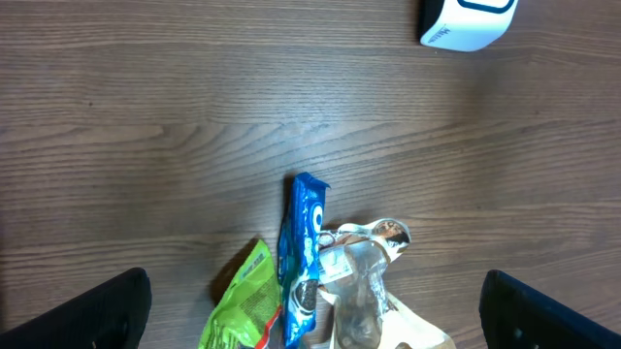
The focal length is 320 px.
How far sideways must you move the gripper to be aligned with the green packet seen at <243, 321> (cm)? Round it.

left: 7 cm

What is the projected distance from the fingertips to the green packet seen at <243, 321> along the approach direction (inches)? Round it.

6 in

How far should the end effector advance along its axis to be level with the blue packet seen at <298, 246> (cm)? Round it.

20 cm

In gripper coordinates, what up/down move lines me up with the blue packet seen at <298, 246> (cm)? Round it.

down: 14 cm

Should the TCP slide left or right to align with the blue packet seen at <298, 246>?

left

